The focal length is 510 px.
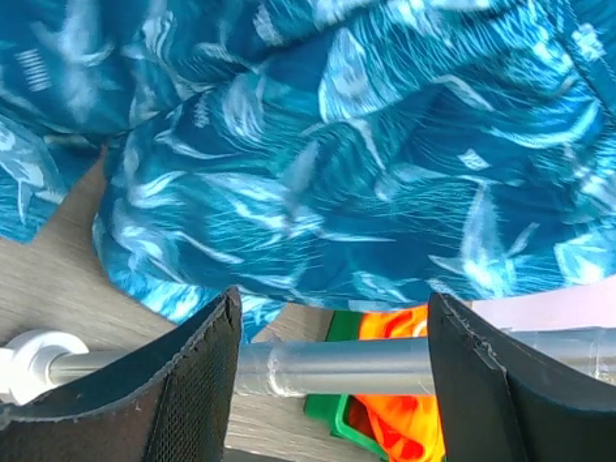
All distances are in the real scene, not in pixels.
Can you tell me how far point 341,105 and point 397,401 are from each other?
43.6cm

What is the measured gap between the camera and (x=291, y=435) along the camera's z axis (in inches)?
23.05

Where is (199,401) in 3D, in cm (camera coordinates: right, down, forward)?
(-2.1, 3.4, 10.2)

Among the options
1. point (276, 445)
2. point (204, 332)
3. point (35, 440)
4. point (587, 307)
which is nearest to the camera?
point (35, 440)

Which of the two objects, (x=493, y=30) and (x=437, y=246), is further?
(x=437, y=246)

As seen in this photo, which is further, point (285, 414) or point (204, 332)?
point (285, 414)

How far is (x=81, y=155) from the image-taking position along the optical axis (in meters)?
0.377

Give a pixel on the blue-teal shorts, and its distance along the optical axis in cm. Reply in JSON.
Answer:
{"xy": [362, 120], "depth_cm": 24.1}

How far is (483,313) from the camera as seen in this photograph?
1.040 metres

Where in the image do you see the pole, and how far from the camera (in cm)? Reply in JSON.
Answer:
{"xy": [324, 367], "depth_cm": 21.1}

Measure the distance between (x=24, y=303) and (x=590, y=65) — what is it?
0.397 meters

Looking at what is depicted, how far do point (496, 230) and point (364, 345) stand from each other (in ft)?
0.387

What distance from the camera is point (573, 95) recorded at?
7.95 inches

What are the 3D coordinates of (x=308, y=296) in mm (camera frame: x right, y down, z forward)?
(1, 46, 358)

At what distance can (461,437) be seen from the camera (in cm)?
10.6

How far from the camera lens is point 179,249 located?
1.197ft

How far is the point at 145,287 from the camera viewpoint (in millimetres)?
433

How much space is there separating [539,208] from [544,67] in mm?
88

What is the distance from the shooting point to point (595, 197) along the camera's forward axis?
9.36 inches
